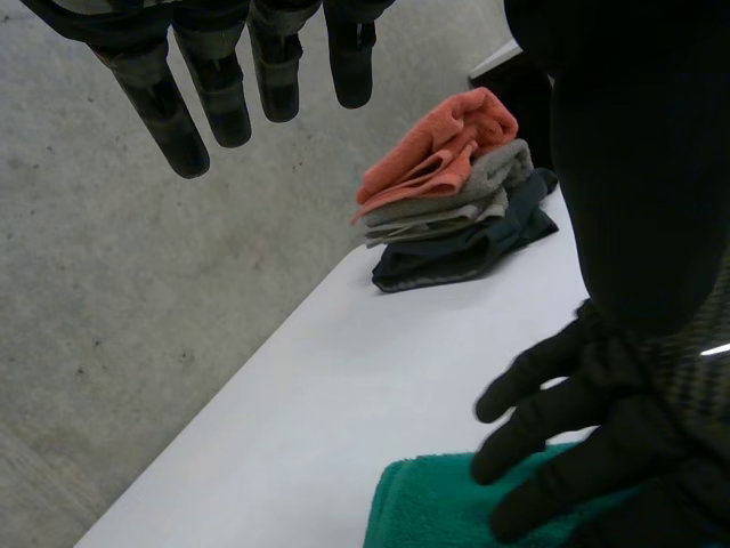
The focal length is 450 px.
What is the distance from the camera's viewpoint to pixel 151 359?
0.624 metres

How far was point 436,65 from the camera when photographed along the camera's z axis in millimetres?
1441

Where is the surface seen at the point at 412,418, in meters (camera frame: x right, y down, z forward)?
(0.040, 0.121, 0.384)

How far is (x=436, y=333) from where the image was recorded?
0.480m

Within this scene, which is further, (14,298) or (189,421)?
(189,421)

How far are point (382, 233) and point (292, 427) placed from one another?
291mm

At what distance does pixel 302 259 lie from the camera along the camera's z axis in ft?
2.853

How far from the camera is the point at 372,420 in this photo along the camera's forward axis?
0.411 metres

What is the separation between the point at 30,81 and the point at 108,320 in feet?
1.071

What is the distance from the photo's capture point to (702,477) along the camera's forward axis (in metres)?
0.126

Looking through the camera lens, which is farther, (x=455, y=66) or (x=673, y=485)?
(x=455, y=66)

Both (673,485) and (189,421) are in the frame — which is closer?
(673,485)

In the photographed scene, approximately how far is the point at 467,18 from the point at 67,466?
1.863 m

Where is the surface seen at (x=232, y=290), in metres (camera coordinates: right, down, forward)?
(-0.222, 0.021, 0.741)

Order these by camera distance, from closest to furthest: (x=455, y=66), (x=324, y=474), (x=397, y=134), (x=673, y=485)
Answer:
(x=673, y=485) → (x=324, y=474) → (x=397, y=134) → (x=455, y=66)

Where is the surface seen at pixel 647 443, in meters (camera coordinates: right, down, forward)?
(0.088, 0.052, 0.139)

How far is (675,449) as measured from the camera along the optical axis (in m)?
0.134

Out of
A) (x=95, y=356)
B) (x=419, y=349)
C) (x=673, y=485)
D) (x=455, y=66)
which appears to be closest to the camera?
(x=673, y=485)

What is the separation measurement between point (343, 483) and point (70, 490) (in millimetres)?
383

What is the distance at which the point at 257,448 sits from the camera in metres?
0.478

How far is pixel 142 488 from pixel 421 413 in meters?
0.392

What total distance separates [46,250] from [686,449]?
0.657 m

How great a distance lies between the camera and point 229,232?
75.9 centimetres
